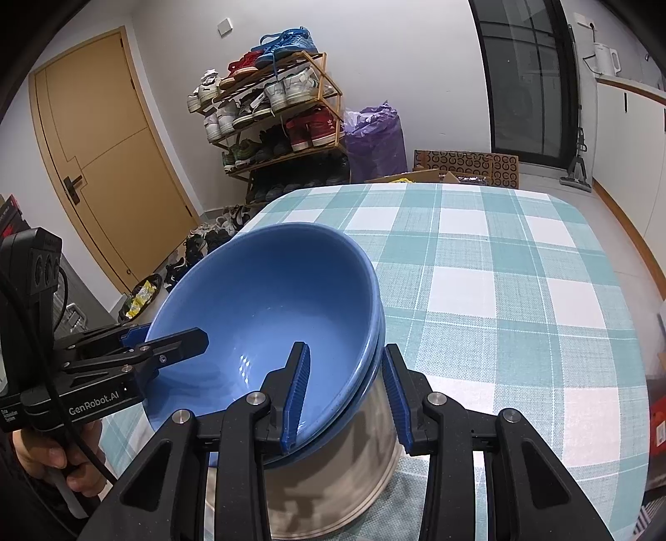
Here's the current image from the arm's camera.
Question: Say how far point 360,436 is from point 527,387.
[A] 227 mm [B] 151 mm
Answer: B

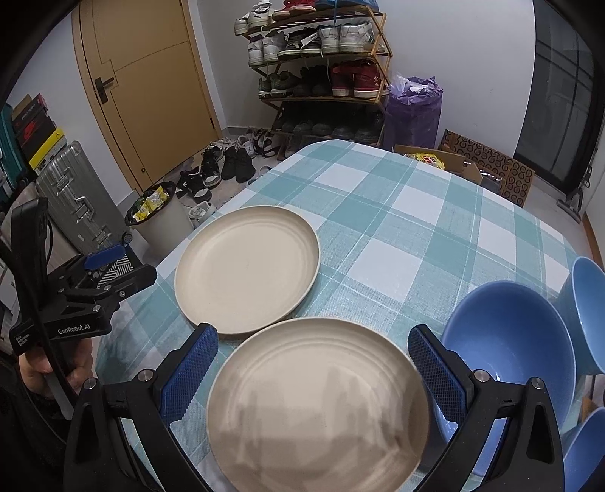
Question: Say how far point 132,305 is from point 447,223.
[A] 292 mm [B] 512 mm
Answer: B

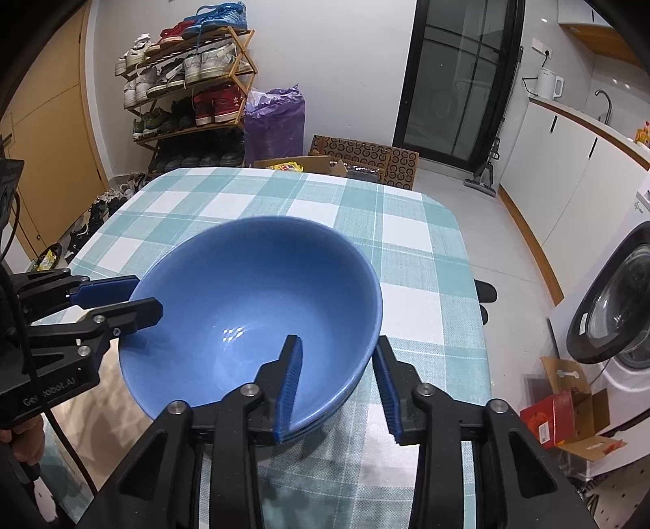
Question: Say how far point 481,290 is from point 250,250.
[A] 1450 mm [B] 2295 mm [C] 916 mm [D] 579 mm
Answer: C

